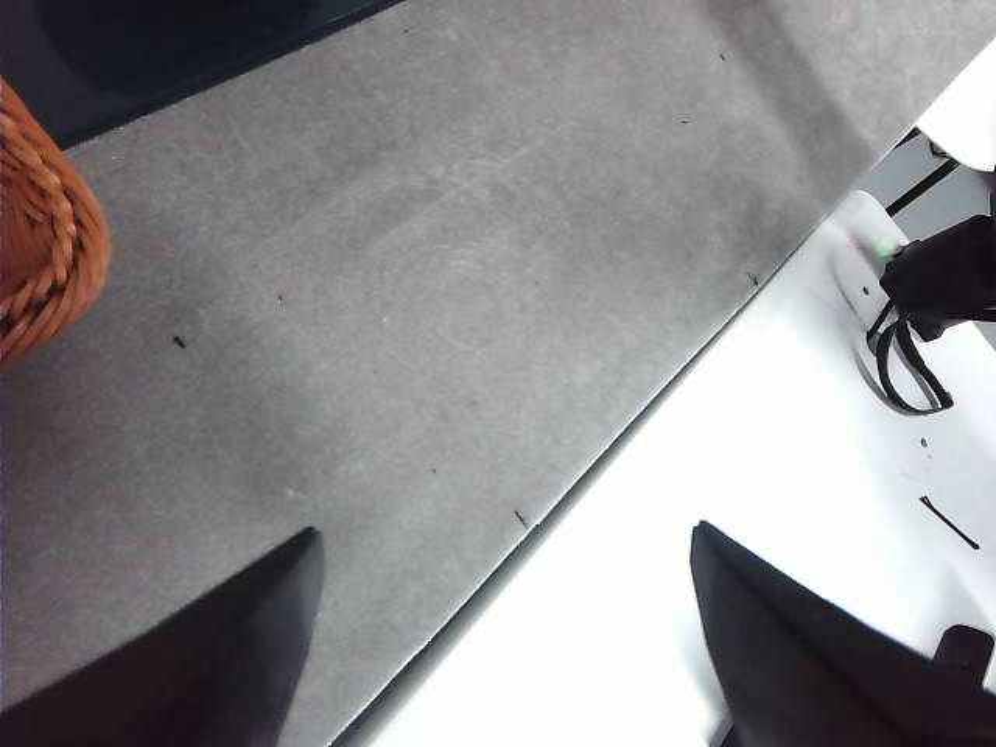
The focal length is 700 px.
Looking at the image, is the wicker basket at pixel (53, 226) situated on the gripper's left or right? left
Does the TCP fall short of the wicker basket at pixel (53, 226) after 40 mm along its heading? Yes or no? yes
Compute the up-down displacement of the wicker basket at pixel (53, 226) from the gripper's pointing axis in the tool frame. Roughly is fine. up by 39 mm
